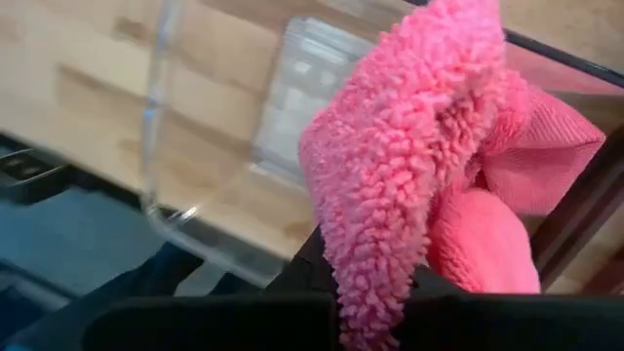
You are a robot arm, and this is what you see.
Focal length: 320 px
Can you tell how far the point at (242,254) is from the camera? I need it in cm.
30.7 centimetres
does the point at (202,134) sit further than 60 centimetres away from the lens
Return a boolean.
false
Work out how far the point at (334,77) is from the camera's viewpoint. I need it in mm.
231 millimetres
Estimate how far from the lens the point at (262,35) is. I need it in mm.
232 millimetres
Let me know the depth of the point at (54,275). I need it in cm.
171.8 centimetres
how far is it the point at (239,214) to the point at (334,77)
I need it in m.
0.151 metres
